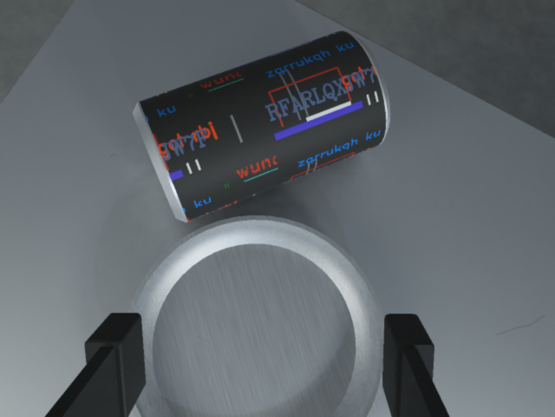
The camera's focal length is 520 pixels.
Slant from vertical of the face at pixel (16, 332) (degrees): 90
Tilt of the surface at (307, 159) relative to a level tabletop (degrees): 64
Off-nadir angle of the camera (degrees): 13
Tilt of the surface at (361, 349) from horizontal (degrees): 36
